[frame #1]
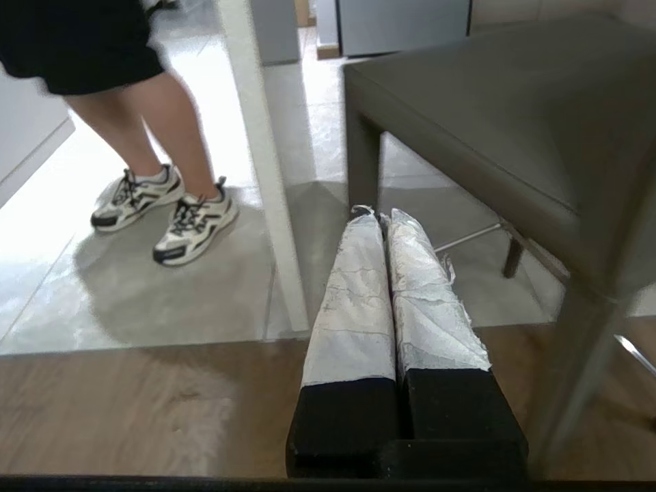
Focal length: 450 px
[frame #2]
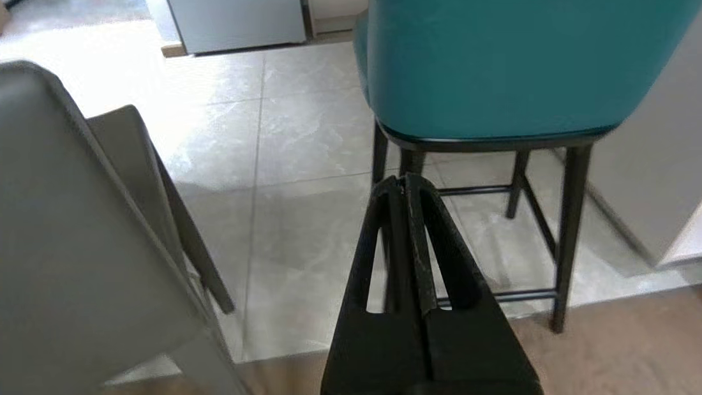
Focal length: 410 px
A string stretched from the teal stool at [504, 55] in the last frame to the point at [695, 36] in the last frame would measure 576 mm.
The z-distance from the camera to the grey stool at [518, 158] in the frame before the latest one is 371 mm.
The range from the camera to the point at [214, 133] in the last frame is 1590 mm.
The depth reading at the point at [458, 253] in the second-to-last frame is 1096 mm.
